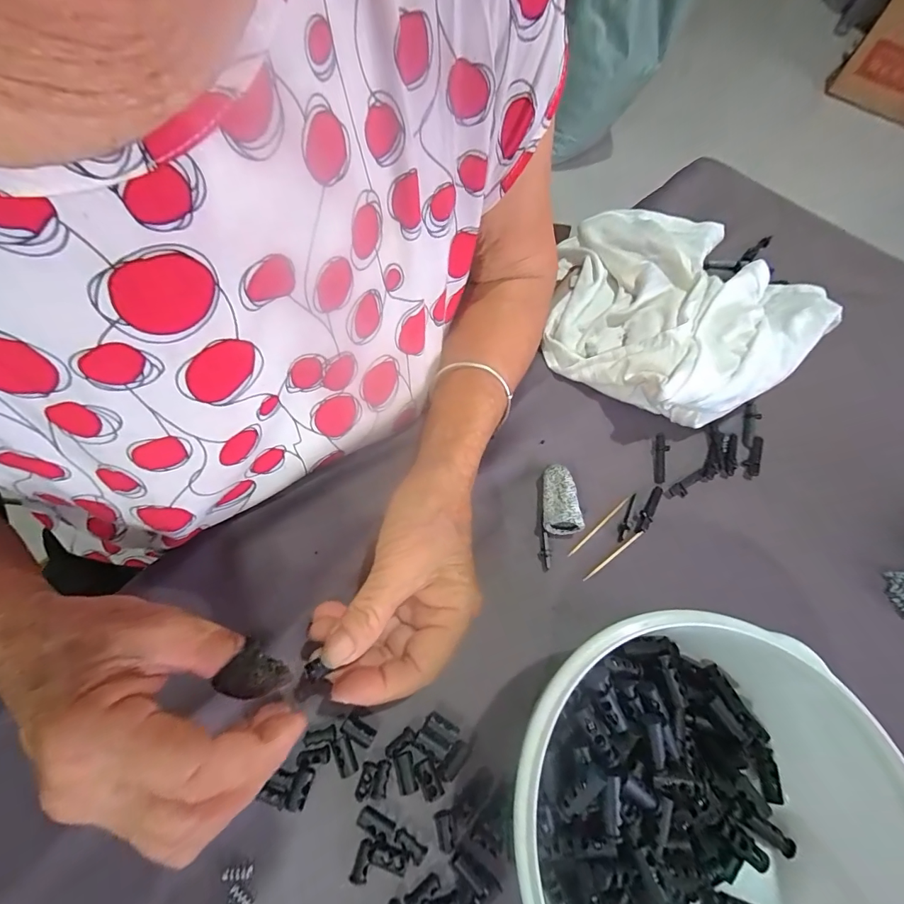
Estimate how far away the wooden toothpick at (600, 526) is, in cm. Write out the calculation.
Edge pixels: (568, 556), (632, 495)
Actual size ≈ 6.1 cm
Size in pixels = sqrt((632 - 568)^2 + (556 - 495)^2) = 88 px
Focal length ≈ 430 px
Depth = focal length * actual size / size in pixels = 430 * 6.1 / 88 = 29.8 cm
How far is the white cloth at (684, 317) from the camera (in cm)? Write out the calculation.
Edge pixels: (558, 246), (812, 349)
Actual size ≈ 22.5 cm
Size in pixels = sqrt((812 - 558)^2 + (349 - 246)^2) = 274 px
Depth = focal length * actual size / size in pixels = 430 * 22.5 / 274 = 35.3 cm
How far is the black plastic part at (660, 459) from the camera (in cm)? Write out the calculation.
Edge pixels: (662, 433), (656, 484)
Actual size ≈ 3.7 cm
Size in pixels = sqrt((662 - 656)^2 + (484 - 433)^2) = 51 px
Depth = focal length * actual size / size in pixels = 430 * 3.7 / 51 = 31.2 cm
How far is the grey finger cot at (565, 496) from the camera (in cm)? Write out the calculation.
Edge pixels: (550, 465), (566, 536)
Actual size ≈ 4.9 cm
Size in pixels = sqrt((566 - 550)^2 + (536 - 465)^2) = 73 px
Depth = focal length * actual size / size in pixels = 430 * 4.9 / 73 = 28.9 cm
